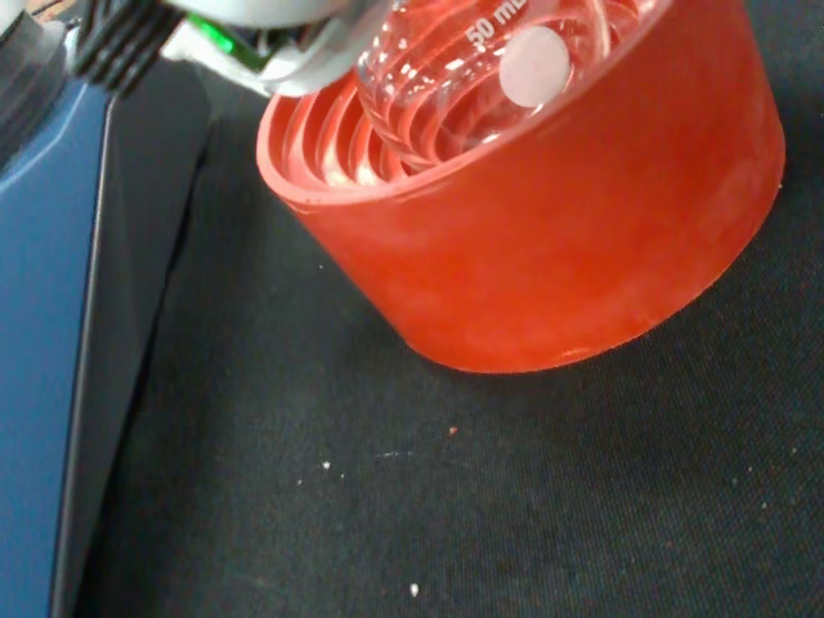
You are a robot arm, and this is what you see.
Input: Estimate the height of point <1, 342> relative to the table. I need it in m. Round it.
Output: 0.05 m
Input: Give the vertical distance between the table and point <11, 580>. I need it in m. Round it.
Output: 0.03 m
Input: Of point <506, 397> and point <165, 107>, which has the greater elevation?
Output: point <165, 107>
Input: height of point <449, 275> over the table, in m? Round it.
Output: 0.03 m
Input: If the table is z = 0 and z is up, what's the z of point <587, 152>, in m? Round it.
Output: 0.04 m
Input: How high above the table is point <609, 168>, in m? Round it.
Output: 0.03 m
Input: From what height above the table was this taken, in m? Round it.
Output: 0.11 m
